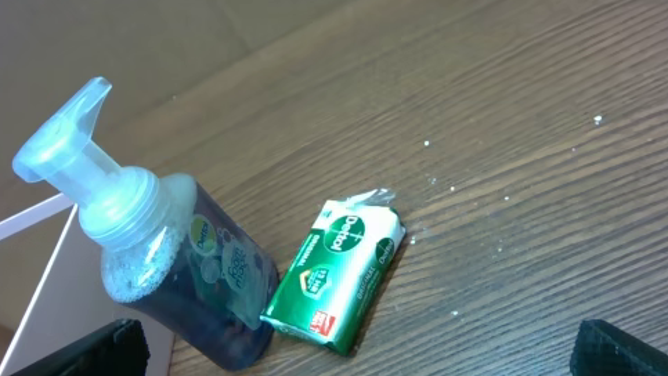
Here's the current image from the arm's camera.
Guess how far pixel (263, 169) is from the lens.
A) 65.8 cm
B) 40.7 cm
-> B
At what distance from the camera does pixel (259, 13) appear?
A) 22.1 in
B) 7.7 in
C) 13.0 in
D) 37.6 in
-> A
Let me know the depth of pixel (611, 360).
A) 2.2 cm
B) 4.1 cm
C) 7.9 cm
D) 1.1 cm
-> C
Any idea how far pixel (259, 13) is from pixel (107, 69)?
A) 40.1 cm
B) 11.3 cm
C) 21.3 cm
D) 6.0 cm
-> C
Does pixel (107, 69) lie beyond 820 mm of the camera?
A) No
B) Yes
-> A
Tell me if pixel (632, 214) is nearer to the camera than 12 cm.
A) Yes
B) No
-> B
